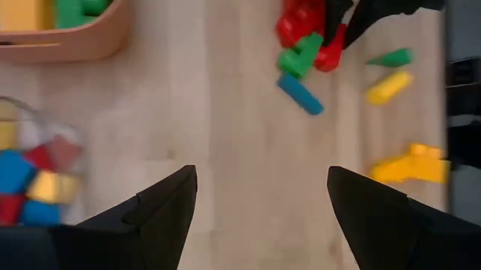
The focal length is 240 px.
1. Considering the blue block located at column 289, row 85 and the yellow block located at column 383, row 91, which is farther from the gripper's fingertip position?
the yellow block
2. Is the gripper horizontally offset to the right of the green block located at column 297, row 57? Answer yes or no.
no
